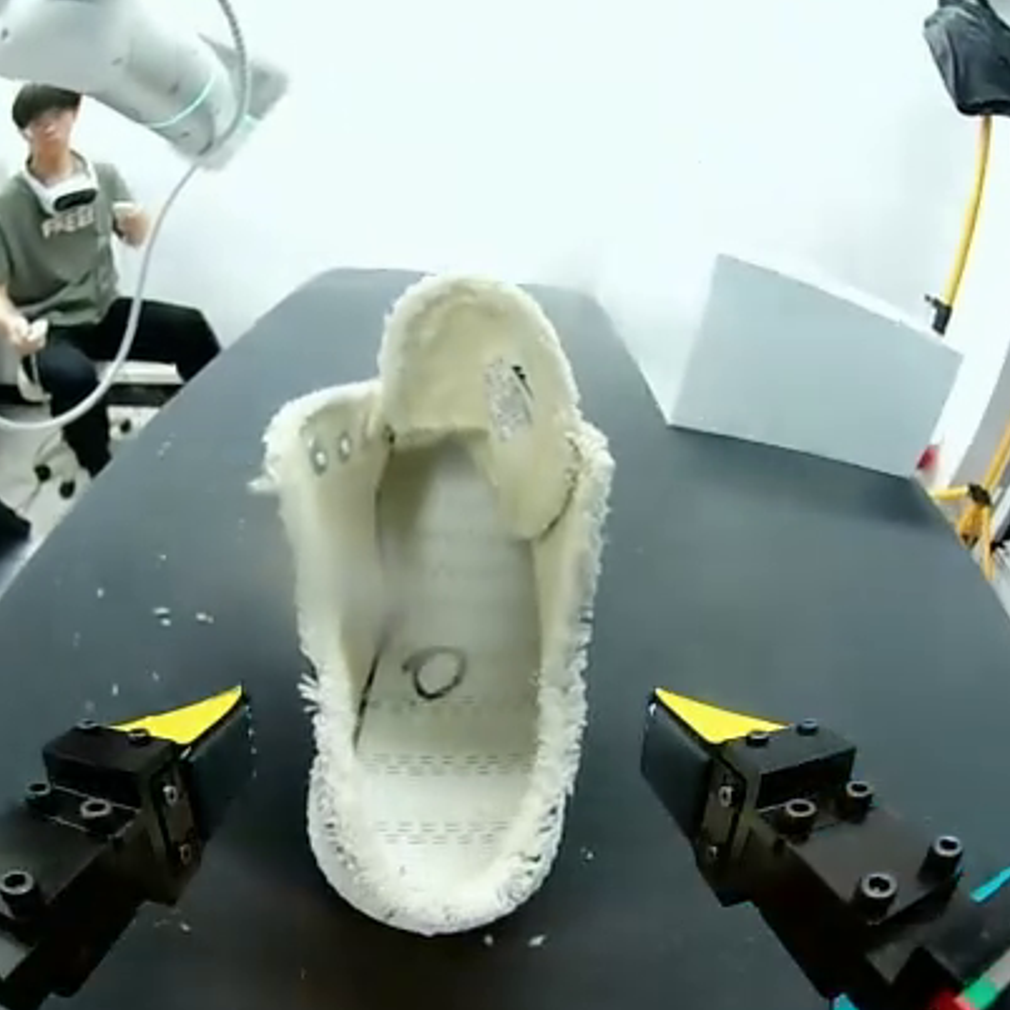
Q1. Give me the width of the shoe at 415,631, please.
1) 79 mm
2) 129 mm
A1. 1

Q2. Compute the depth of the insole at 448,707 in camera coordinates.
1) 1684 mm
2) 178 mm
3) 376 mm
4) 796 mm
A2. 2

